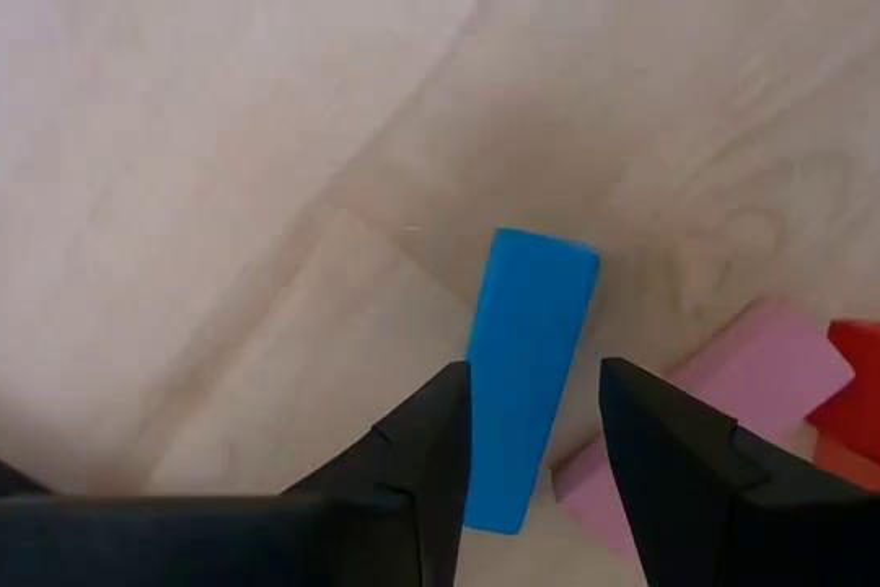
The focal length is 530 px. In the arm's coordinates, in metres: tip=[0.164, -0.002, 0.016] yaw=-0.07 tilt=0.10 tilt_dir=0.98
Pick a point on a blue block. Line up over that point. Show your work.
Blue block: at (530, 310)
Going straight down, the gripper lands at: (524, 370)
Offset right in the picture ≈ 0.001 m
Offset up in the picture ≈ 0.014 m
Picture right, in the arm's axes = (cos(yaw), sin(yaw)) = (cos(-0.07), sin(-0.07)) = (0.998, -0.070)
Picture up, in the arm's axes = (-sin(yaw), cos(yaw)) = (0.070, 0.998)
Move = offset right * picture right + offset up * picture up = 0.001 * (0.998, -0.070) + 0.014 * (0.070, 0.998) = (0.002, 0.014) m
Target = tip + move = (0.164, -0.002) + (0.002, 0.014) = (0.166, 0.012) m
Length of the move = sqrt(0.002^2 + 0.014^2) = 0.014 m
Lined up to begin with (within 0.02 m)? 0.014 < 0.02, so yes
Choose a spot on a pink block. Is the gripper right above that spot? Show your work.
Pink block: at (739, 367)
Going straight down, the gripper lands at: (524, 370)
Offset right in the picture ≈ 0.050 m
Offset up in the picture ≈ 0.000 m
Picture right, in the arm's axes = (cos(yaw), sin(yaw)) = (cos(-0.07), sin(-0.07)) = (0.998, -0.070)
Picture up, in the arm's axes = (-sin(yaw), cos(yaw)) = (0.070, 0.998)
Move = offset right * picture right + offset up * picture up = 0.050 * (0.998, -0.070) + 0.000 * (0.070, 0.998) = (0.050, -0.004) m
Target = tip + move = (0.164, -0.002) + (0.050, -0.004) = (0.214, -0.006) m
Length of the move = sqrt(0.050^2 + (-0.004)^2) = 0.050 m
Lined up (within 0.02 m)? 0.050 >= 0.02, so no
